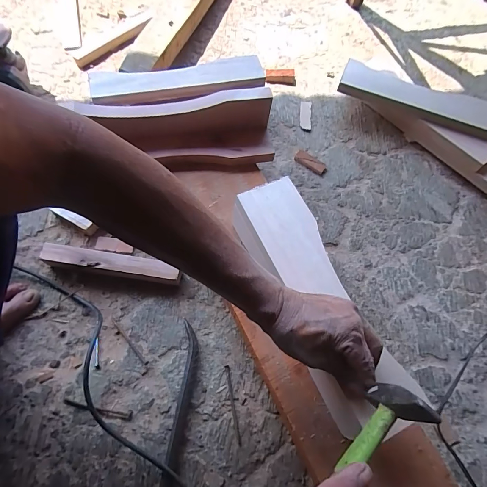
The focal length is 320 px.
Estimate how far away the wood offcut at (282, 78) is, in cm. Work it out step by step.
Edges: (265, 77), (295, 77)
Real span: about 6.9 cm
Span in pixels = 295 - 265 = 30 px
Depth = focal length * real span / span in pixels = 320 * 6.9 / 30 = 73.6 cm
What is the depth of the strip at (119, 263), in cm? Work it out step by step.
Edges: (40, 252), (182, 275)
Real span: about 23.8 cm
Span in pixels = sqrt((182 - 40)^2 + (275 - 252)^2) = 144 px
Depth = focal length * real span / span in pixels = 320 * 23.8 / 144 = 52.9 cm
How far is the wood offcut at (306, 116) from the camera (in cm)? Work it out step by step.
Edges: (305, 101), (305, 130)
Real span: about 6.5 cm
Span in pixels = 130 - 101 = 29 px
Depth = focal length * real span / span in pixels = 320 * 6.5 / 29 = 71.7 cm
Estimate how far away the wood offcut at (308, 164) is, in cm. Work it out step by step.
Edges: (295, 153), (325, 171)
Real span: about 7.2 cm
Span in pixels = sqrt((325 - 295)^2 + (171 - 153)^2) = 35 px
Depth = focal length * real span / span in pixels = 320 * 7.2 / 35 = 65.8 cm
